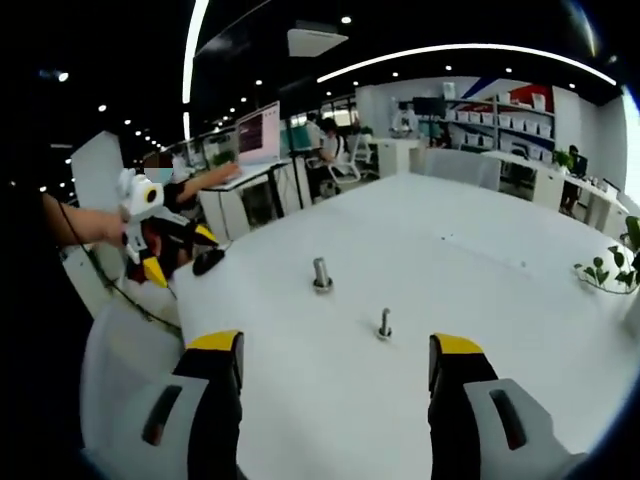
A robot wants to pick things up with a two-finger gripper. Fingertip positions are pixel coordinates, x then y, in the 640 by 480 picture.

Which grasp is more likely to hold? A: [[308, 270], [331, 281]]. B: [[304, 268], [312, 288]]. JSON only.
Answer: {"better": "A", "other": "slips"}

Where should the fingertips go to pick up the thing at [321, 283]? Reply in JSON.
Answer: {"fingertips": [[311, 280], [328, 267]]}

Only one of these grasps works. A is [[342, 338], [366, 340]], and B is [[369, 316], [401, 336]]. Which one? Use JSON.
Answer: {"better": "B", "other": "misses"}

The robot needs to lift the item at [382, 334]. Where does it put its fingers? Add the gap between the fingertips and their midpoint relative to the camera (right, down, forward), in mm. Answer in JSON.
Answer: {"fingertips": [[373, 327], [396, 328]], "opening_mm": 31, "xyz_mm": [78, 113, 267]}

